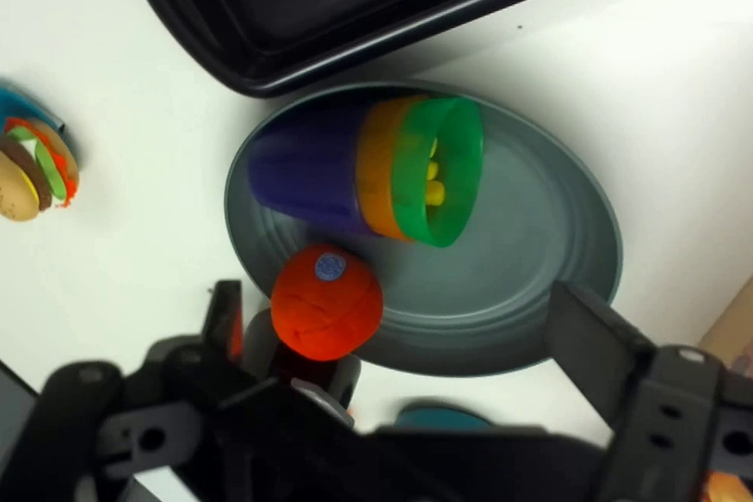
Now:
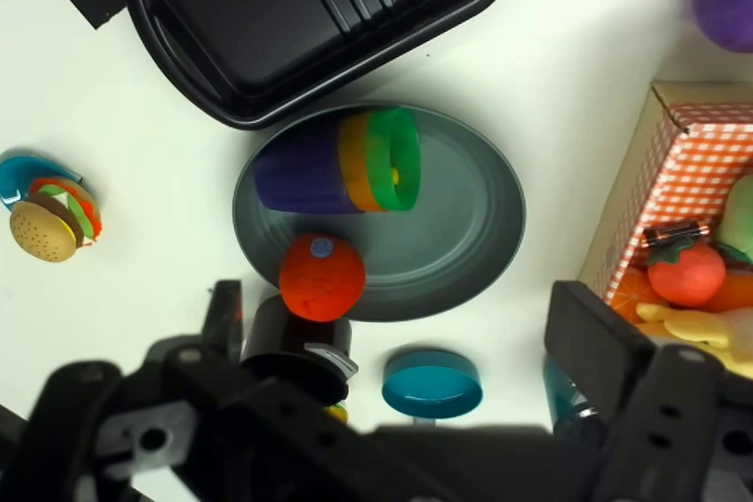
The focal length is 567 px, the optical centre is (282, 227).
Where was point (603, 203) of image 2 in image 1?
[739, 284]
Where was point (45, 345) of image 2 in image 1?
[29, 304]
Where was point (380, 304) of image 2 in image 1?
[402, 347]
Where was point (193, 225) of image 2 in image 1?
[187, 206]
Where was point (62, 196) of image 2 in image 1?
[31, 144]
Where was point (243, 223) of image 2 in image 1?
[239, 216]
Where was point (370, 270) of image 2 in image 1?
[391, 305]
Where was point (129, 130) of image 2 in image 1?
[117, 76]
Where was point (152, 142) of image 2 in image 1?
[144, 95]
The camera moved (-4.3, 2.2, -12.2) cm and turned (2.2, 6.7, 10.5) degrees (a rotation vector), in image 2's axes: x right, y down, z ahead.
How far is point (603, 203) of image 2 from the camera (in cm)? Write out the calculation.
In image 1: (739, 284)
Lens distortion: small
With the camera's turn undone = (739, 284) rotated by (-2.2, -6.7, -10.5) degrees = (644, 228)
Parallax in x = 644 - 603 = 41 px
Pixels from centre = 644 - 282 = 362 px
Depth = (focal length * move right - pixels from centre * move ahead) / parallax = (567 * (-4.3) - 362 * (-12.2)) / 41 = (-2438.1 - (-4416.4)) / 41 = 1978.3 / 41 = 48.3 cm
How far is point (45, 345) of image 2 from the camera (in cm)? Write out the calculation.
In image 1: (29, 304)
Lens distortion: small
With the camera's turn undone = (29, 304) rotated by (-2.2, -6.7, -10.5) degrees = (-35, 386)
Parallax in x = -35 - 45 = -80 px
Pixels from centre = -35 - 282 = -317 px
Depth = (focal length * move right - pixels from centre * move ahead) / parallax = (567 * (-4.3) - (-317) * (-12.2)) / (-80) = (-2438.1 - 3867.4) / (-80) = -6305.5 / (-80) = 78.8 cm
